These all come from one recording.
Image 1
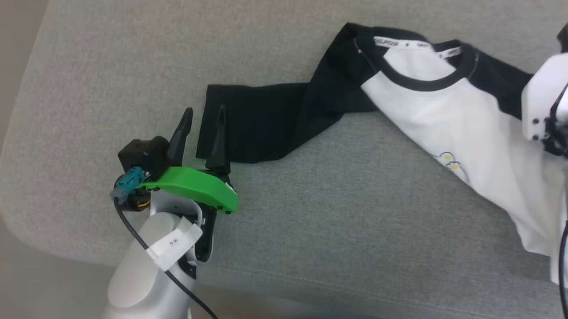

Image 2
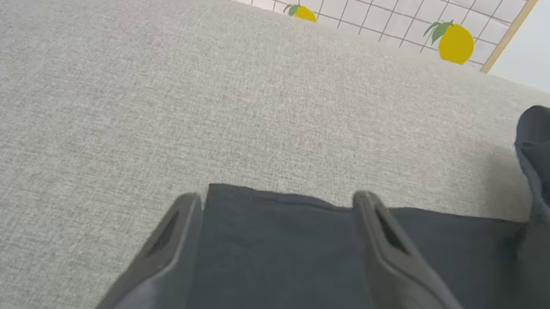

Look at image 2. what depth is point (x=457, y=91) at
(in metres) 0.309
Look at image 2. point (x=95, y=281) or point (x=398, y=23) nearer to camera point (x=95, y=281)
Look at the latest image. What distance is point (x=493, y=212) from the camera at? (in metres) 0.204
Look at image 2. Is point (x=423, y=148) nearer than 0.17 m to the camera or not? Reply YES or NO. NO
